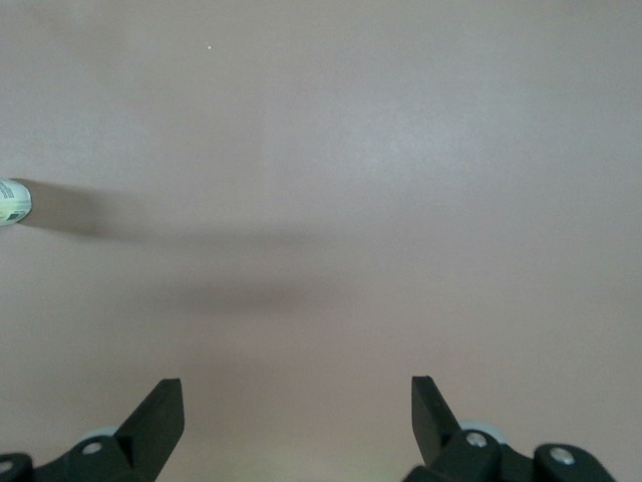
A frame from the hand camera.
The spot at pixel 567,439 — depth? The range from the camera to the spot at pixel 567,439 is 658 mm.
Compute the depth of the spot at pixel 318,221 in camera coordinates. The scene depth at the spot at pixel 318,221 is 616 mm.
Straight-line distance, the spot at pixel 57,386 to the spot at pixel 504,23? Taking depth into account, the spot at pixel 57,386 and the spot at pixel 504,23 are 935 mm apart.
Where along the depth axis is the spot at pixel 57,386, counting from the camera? The spot at pixel 57,386 sits 677 mm from the camera.
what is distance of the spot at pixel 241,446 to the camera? The scene depth at the spot at pixel 241,446 is 685 mm.
